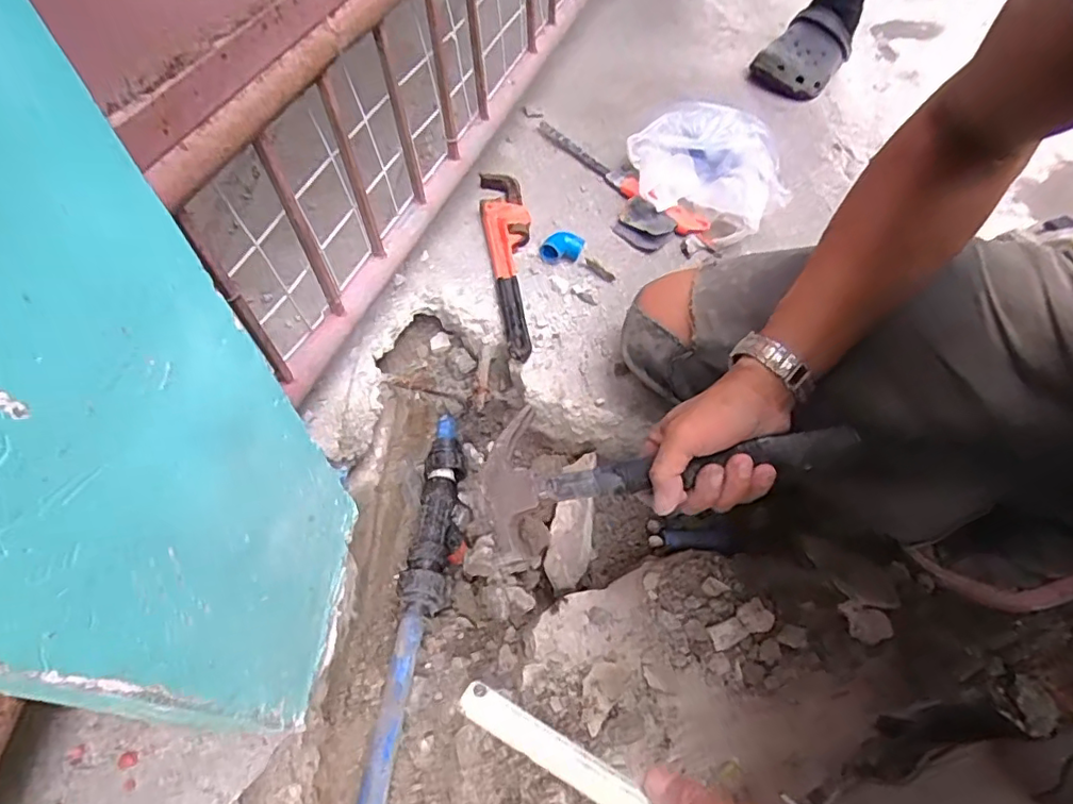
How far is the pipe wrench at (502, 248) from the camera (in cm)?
68.4
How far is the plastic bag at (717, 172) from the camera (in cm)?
77.8
